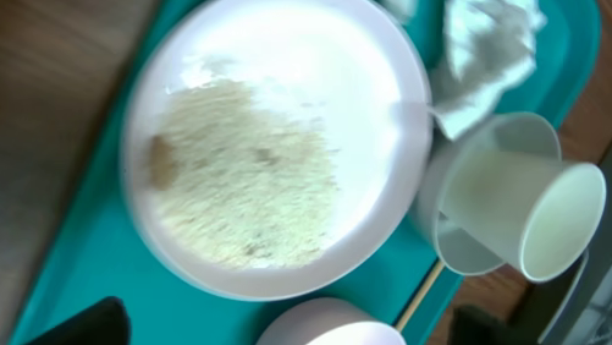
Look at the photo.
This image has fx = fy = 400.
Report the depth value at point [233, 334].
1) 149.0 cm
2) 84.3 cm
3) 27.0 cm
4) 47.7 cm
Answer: 3
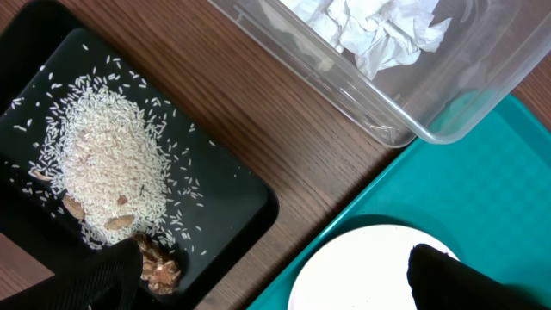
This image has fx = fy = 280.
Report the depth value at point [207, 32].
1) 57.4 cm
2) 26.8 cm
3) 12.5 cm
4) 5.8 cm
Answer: 2
